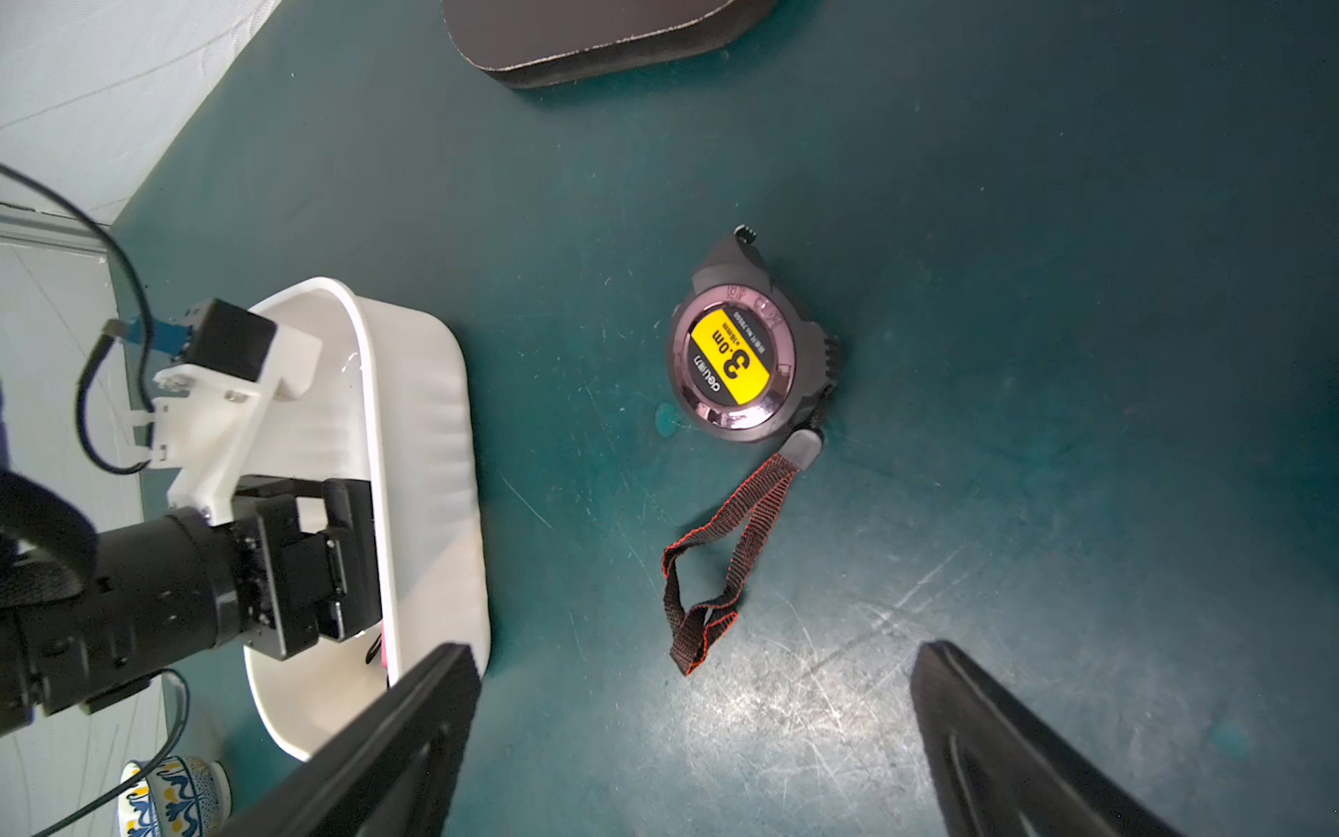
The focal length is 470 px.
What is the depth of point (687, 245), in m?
0.223
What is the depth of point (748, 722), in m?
0.210
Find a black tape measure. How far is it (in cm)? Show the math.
Location: (750, 358)
Edge pixels: (692, 287), (797, 424)
Span in the image = √((797 - 692)² + (424 - 287)²) = 173 px
True span ≈ 6.2 cm
Distance = focal length · true span / span in the image = 470 · 6.2 / 173 = 16.8 cm
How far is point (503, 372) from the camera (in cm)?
28.0
